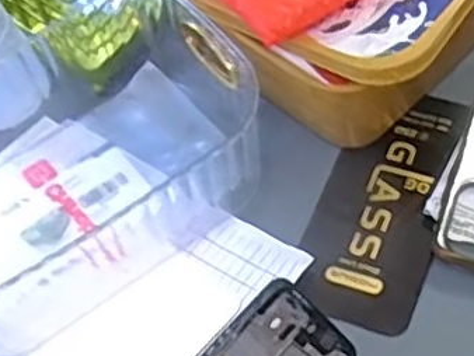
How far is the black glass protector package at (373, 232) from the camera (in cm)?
48.0
